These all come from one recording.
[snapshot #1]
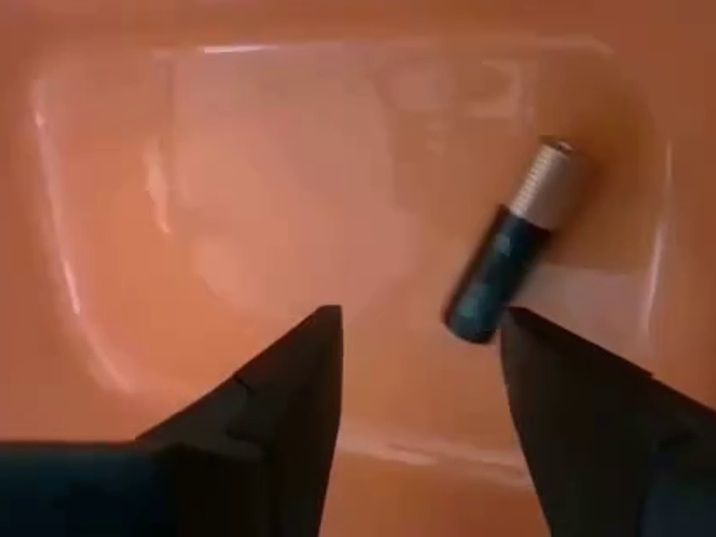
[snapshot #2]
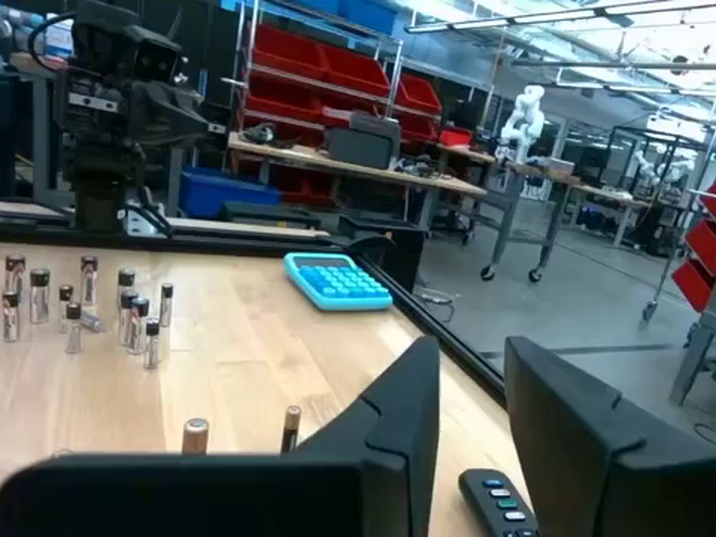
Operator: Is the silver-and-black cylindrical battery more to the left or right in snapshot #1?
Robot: right
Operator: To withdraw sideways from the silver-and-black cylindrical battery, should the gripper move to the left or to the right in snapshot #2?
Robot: right
